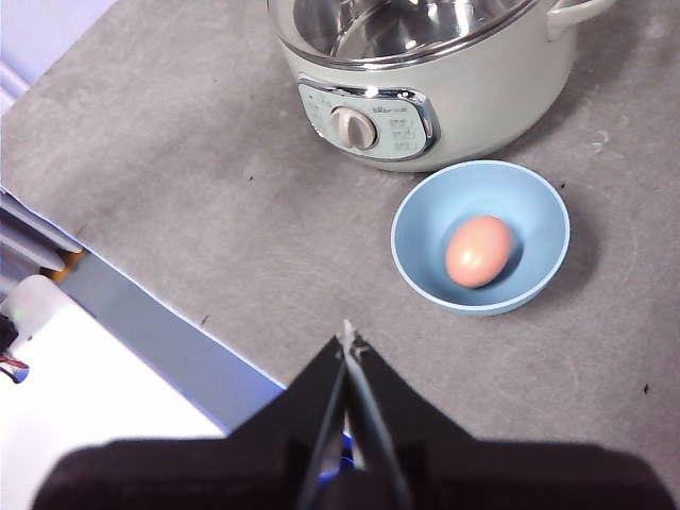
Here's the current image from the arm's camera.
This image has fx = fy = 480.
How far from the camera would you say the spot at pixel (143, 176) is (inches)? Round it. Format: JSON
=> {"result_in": 22}
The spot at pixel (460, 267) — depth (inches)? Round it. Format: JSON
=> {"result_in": 14}
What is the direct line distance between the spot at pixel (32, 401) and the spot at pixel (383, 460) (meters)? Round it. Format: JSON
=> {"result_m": 0.49}
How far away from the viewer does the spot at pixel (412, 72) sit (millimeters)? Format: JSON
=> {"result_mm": 321}
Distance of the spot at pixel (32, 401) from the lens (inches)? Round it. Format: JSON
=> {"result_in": 18}
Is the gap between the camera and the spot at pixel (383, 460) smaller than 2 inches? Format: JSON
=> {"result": false}
